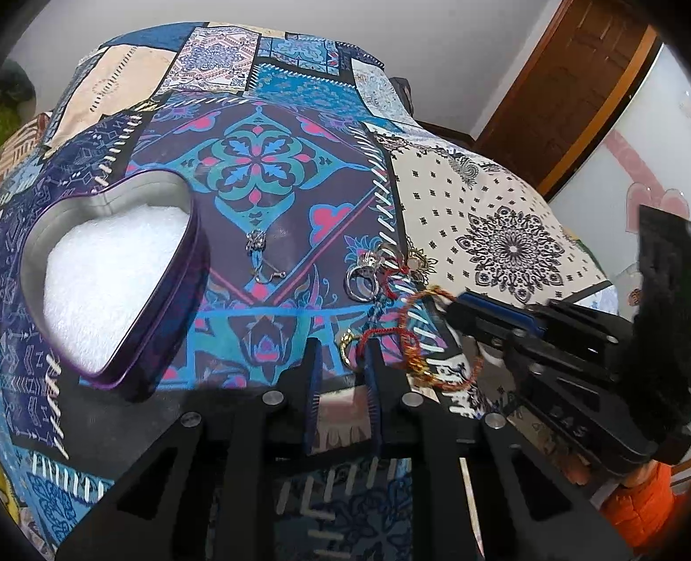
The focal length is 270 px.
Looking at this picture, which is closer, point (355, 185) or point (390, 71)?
point (355, 185)

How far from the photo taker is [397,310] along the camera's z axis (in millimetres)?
152

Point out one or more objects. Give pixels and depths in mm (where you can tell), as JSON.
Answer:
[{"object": "small silver earring", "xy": [257, 242], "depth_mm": 137}, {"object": "purple heart-shaped tin", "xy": [122, 277], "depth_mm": 79}, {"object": "wooden door", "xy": [563, 84]}, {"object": "gold ring", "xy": [346, 343]}]

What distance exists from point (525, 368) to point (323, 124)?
0.224m

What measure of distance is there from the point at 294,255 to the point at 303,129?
4.32 inches

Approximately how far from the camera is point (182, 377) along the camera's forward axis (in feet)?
0.295

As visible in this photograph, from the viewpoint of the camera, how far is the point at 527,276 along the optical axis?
186 mm

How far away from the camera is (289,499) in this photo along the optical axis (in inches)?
2.97

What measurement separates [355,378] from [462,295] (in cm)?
8.1

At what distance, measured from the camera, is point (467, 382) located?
0.423ft

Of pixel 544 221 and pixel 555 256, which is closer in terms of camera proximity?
pixel 555 256

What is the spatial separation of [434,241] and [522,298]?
0.085 m

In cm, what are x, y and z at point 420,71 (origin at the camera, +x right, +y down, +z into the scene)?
(45.5, -126.4, 123.0)

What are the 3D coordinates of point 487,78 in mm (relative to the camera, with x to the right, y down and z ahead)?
(1004, -1428, 1320)

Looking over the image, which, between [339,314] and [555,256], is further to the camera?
[555,256]

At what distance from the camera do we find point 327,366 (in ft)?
0.396

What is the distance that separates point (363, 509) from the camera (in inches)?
3.23

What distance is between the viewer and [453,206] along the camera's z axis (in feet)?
0.743
